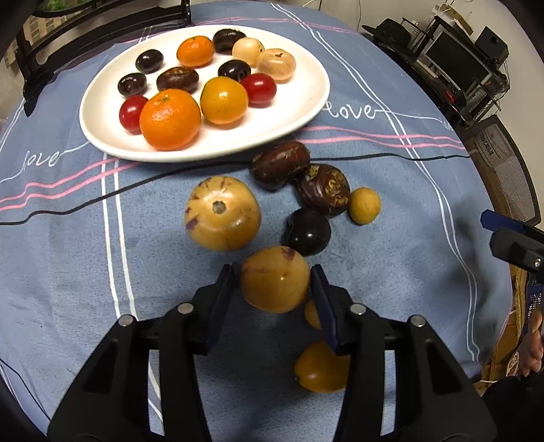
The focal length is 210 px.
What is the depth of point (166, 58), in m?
0.185
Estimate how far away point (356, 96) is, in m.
0.218
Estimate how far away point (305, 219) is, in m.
0.130
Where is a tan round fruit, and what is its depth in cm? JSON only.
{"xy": [275, 279], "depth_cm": 10.5}
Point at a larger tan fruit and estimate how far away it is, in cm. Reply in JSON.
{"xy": [222, 213], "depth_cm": 11.1}
